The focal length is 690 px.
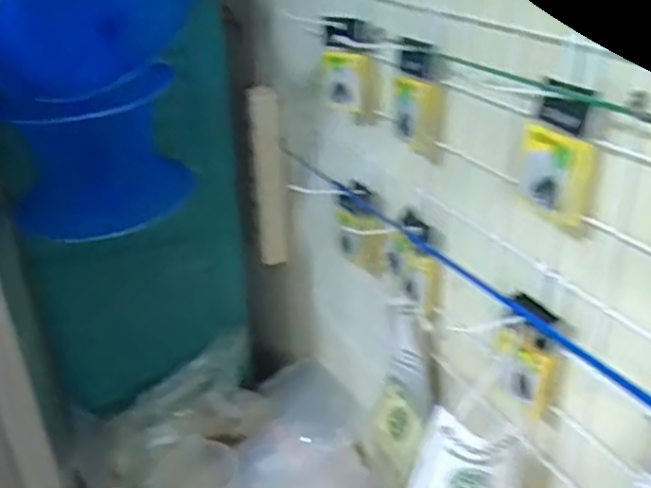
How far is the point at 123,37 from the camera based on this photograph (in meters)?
0.653

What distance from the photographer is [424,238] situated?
0.672m

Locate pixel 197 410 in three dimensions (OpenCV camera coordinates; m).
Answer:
(-0.183, 0.238, 0.988)

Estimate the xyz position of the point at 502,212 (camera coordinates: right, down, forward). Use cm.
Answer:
(14.9, -2.7, 58.3)

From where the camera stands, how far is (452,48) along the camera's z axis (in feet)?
1.870

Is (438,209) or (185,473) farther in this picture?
(185,473)

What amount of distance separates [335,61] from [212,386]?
1.726 ft

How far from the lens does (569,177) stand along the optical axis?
0.476 m

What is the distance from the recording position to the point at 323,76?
2.378 feet

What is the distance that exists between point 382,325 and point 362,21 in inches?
16.48

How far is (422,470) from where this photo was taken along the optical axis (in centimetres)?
56.8

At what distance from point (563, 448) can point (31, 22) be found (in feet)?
1.947

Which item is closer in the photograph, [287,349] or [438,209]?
[438,209]

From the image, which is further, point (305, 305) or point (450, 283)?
point (305, 305)

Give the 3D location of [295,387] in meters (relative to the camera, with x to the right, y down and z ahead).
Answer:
(-0.044, 0.213, 1.027)

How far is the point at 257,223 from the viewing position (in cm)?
102.4

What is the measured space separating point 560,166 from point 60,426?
2.596ft

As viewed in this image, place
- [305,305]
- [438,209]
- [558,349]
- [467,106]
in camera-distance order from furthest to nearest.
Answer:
[305,305] → [438,209] → [467,106] → [558,349]

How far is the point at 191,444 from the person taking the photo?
3.064 ft

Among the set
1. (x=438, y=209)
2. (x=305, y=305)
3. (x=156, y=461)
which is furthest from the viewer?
(x=305, y=305)

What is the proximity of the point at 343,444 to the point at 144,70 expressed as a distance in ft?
1.830

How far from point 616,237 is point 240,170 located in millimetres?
610

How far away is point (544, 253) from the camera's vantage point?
1.783 ft
